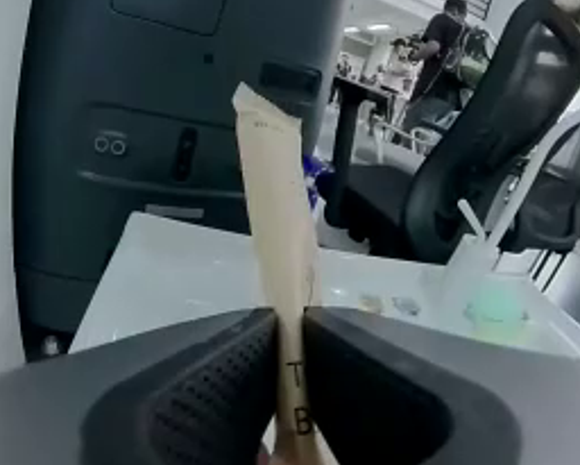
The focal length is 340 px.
**Measure pixel <563, 291> to pixel <96, 307>, straight line. Use inches. Roughly is fine. Return JSON.**
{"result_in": 122}

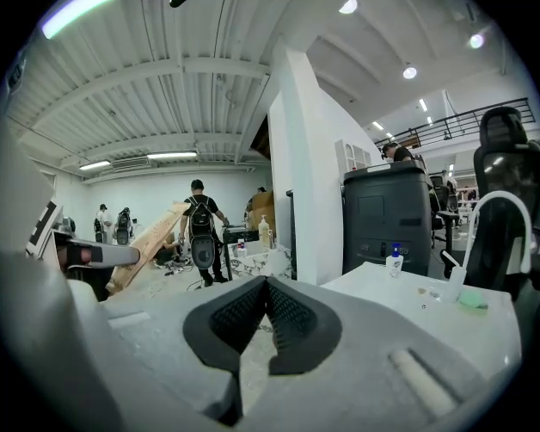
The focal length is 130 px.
**Measure pixel <208, 171> to pixel <380, 207>, straight line. Use inches. Roughly is fine. Return JSON.**
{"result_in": 160}

